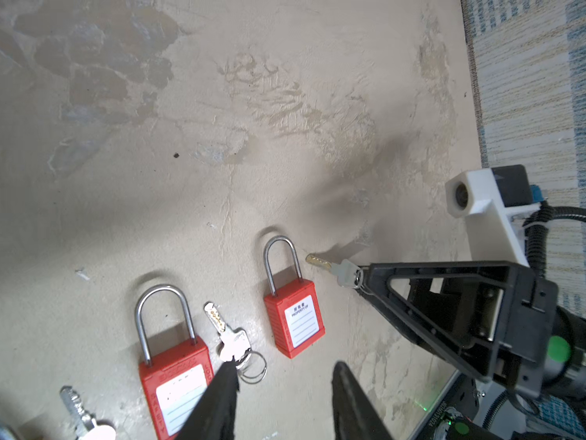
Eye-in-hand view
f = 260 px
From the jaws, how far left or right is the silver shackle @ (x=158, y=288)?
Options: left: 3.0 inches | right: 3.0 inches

left: 3.0 inches

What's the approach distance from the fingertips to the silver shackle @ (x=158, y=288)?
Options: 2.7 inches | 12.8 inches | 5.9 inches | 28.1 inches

2.7 inches

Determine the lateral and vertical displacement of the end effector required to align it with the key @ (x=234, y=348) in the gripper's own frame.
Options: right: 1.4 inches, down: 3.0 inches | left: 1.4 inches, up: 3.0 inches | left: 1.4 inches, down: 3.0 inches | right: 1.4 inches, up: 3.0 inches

left: 1.4 inches, down: 3.0 inches

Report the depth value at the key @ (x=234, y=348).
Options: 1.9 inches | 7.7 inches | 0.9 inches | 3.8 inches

7.7 inches

